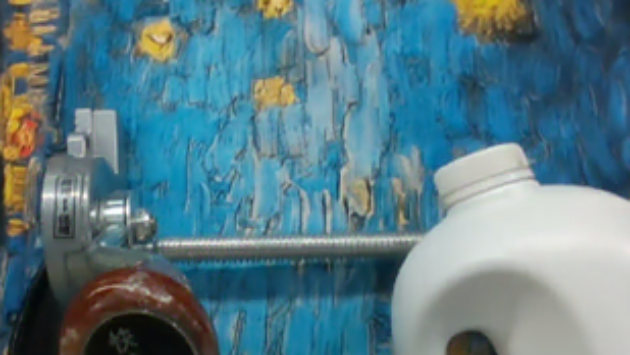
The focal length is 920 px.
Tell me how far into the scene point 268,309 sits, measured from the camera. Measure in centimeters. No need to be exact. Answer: 48 cm.
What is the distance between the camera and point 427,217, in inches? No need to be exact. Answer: 20 in.
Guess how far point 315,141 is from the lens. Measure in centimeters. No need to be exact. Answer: 51 cm.
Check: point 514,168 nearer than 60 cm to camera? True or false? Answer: True.
